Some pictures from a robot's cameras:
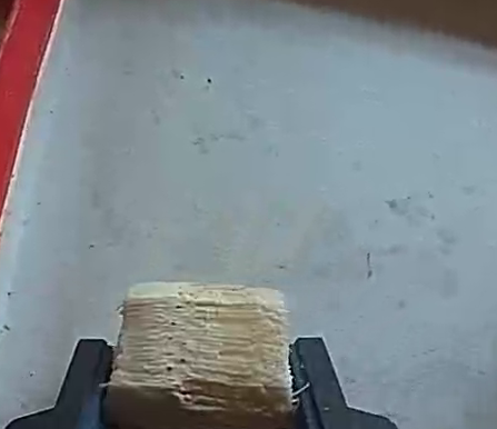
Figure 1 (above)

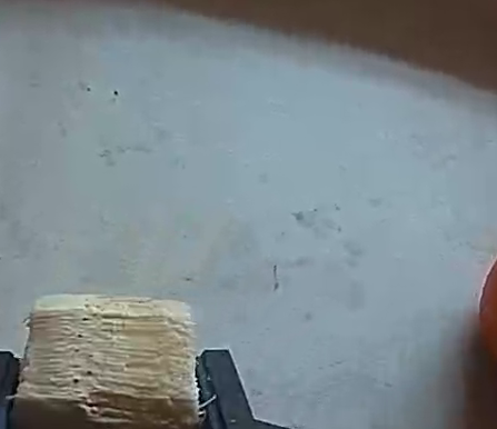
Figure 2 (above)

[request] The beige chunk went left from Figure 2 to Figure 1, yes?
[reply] No
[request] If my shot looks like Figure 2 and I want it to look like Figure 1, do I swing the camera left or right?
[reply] Left
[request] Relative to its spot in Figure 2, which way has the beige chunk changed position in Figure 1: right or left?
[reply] Right
